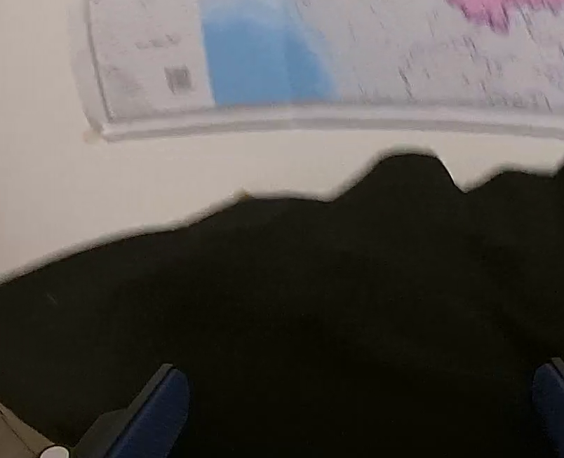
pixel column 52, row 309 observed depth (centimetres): 17
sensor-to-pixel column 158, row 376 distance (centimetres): 10
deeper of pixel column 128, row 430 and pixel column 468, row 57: pixel column 468, row 57
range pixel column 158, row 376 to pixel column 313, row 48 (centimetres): 32
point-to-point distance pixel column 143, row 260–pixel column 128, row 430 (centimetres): 12
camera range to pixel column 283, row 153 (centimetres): 40
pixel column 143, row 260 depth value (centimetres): 19
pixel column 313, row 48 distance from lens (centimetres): 35
